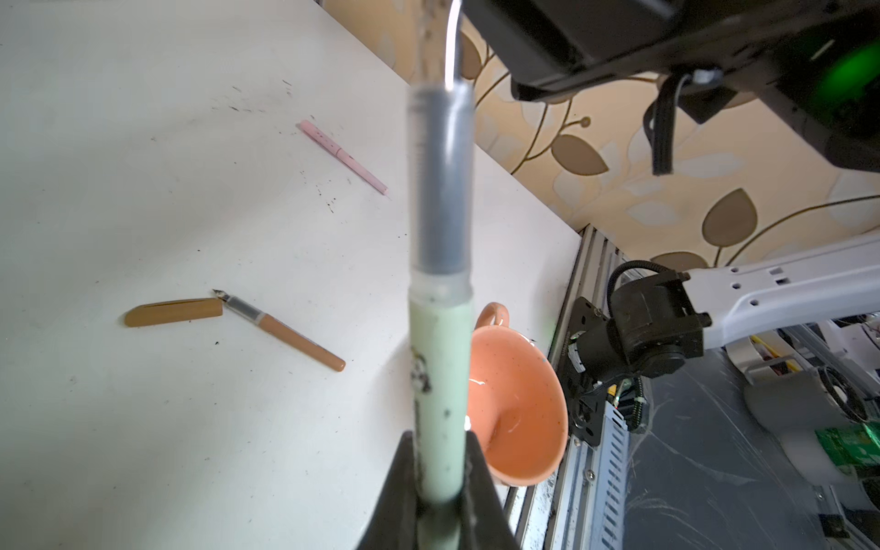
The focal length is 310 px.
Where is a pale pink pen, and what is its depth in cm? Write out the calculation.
Pixel: (316, 134)
Edge pixels: (301, 122), (387, 191)
Span in the image = √((387 − 301)² + (191 − 122)²) = 110 px
Actual span ≈ 14.2 cm
Distance from the camera = focal length × actual span / span in the image = 310 × 14.2 / 110 = 40.0 cm
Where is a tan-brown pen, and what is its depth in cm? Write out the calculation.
Pixel: (236, 304)
Edge pixels: (213, 291), (344, 367)
Span in the image = √((344 − 213)² + (367 − 291)²) = 151 px
Actual span ≈ 12.6 cm
Distance from the camera = focal length × actual span / span in the image = 310 × 12.6 / 151 = 25.9 cm
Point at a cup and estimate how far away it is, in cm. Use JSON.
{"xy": [518, 415], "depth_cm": 30.3}
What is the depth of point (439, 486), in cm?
6.7
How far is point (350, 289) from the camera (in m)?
0.323
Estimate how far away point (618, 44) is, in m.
0.079
